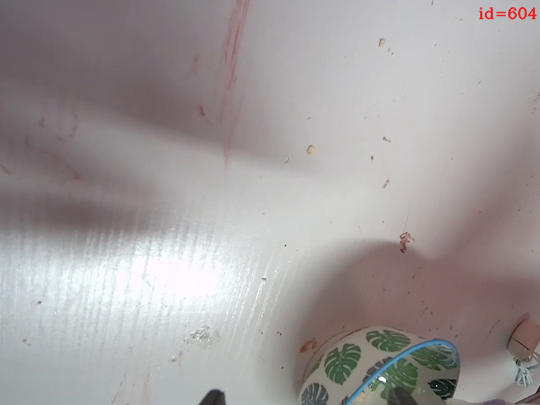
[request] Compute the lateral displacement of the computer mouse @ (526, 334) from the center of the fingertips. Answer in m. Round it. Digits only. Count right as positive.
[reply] +0.28
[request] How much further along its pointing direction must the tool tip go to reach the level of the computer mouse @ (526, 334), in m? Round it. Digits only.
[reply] 0.23
